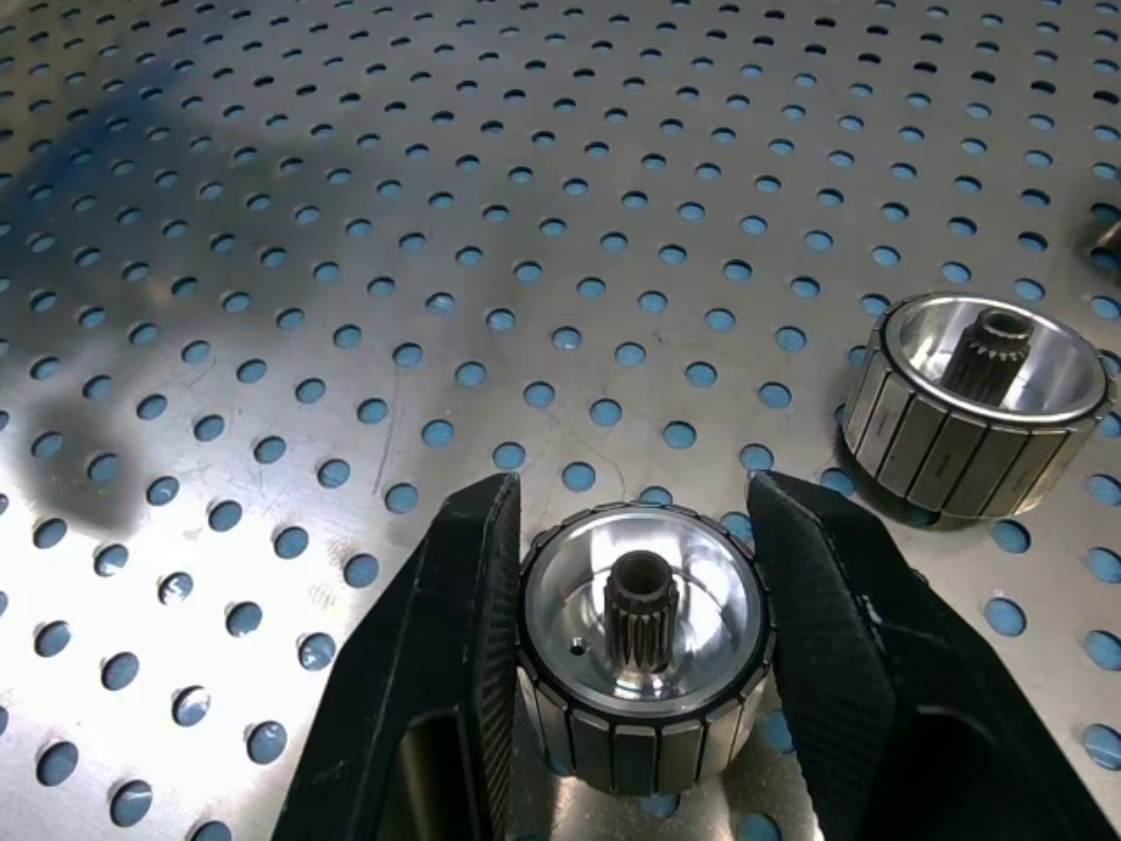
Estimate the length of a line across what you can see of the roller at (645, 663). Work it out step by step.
Physical span ≈ 3.9 cm
Opposite edges: (645, 505), (645, 794)
Apparent span = 794 - 505 = 289 px
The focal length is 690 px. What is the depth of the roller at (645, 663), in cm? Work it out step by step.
Distance from the camera = focal length · physical span / apparent span = 690 · 3.9 / 289 = 9.3 cm
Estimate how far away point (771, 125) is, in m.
0.197
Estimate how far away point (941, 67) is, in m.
0.208
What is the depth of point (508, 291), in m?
0.168
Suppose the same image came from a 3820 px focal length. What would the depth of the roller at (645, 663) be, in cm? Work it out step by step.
Distance from the camera = focal length · physical span / apparent span = 3820 · 3.9 / 289 = 51.6 cm
